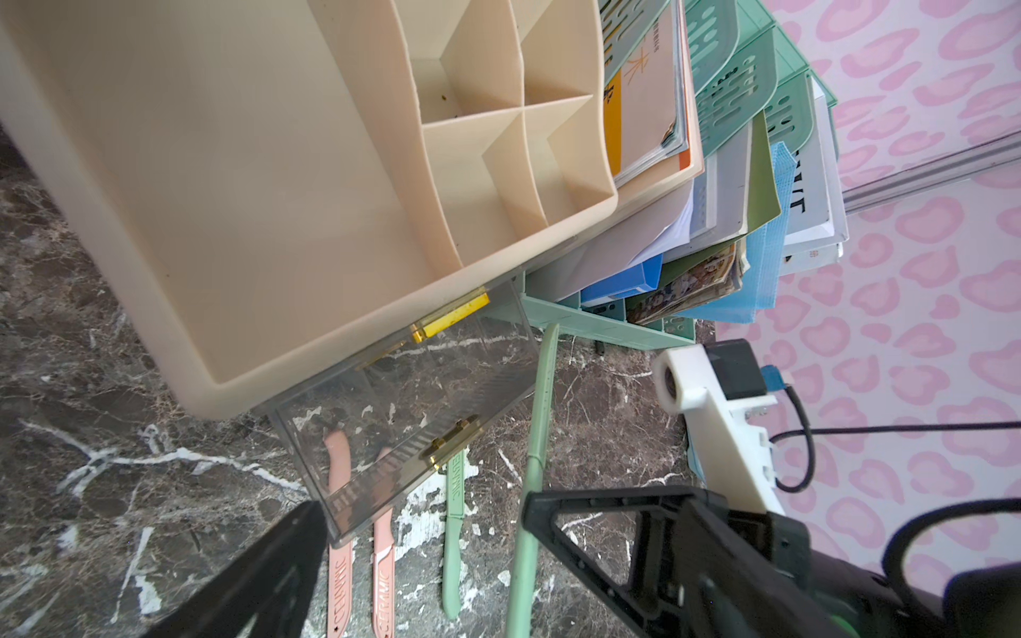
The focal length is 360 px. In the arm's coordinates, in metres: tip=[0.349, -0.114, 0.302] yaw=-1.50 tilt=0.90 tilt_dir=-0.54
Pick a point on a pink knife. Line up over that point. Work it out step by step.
Pink knife: at (338, 614)
Where the gripper would land: (413, 484)
Error right in the picture ≈ 0.034 m, ignoring height (the point only appears left of the landing spot because of the viewpoint)
Error up in the picture ≈ -0.137 m
Picture right, in the arm's axes = (cos(yaw), sin(yaw)) = (cos(-1.50), sin(-1.50)) = (0.071, -0.997)
Picture up, in the arm's axes = (-sin(yaw), cos(yaw)) = (0.997, 0.071)
Move = error right · picture right + error up · picture up = 0.034 · (0.071, -0.997) + (-0.137) · (0.997, 0.071) = (-0.134, -0.044) m
New position = tip + move = (0.349, -0.114) + (-0.134, -0.044) = (0.215, -0.158) m
Distance to move = √((-0.134)² + (-0.044)²) = 0.141 m
Lined up already (within 0.02 m)? 0.141 ≥ 0.02, so no
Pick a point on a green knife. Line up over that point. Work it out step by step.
Green knife: at (455, 586)
Where the gripper would land: (413, 484)
Error right in the picture ≈ 0.146 m
Error up in the picture ≈ -0.141 m
Picture right, in the arm's axes = (cos(yaw), sin(yaw)) = (cos(-1.50), sin(-1.50)) = (0.071, -0.997)
Picture up, in the arm's axes = (-sin(yaw), cos(yaw)) = (0.997, 0.071)
Move = error right · picture right + error up · picture up = 0.146 · (0.071, -0.997) + (-0.141) · (0.997, 0.071) = (-0.130, -0.156) m
New position = tip + move = (0.349, -0.114) + (-0.130, -0.156) = (0.219, -0.270) m
Distance to move = √((-0.130)² + (-0.156)²) = 0.203 m
Lined up already (within 0.02 m)? 0.203 ≥ 0.02, so no
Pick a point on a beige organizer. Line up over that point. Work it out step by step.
Beige organizer: at (299, 167)
Where the gripper would land: (413, 484)
Error right in the picture ≈ -0.051 m
Error up in the picture ≈ 0.110 m
Picture right, in the arm's axes = (cos(yaw), sin(yaw)) = (cos(-1.50), sin(-1.50)) = (0.071, -0.997)
Picture up, in the arm's axes = (-sin(yaw), cos(yaw)) = (0.997, 0.071)
Move = error right · picture right + error up · picture up = -0.051 · (0.071, -0.997) + 0.110 · (0.997, 0.071) = (0.106, 0.059) m
New position = tip + move = (0.349, -0.114) + (0.106, 0.059) = (0.455, -0.055) m
Distance to move = √(0.106² + 0.059²) = 0.121 m
Lined up already (within 0.02 m)? 0.121 ≥ 0.02, so no
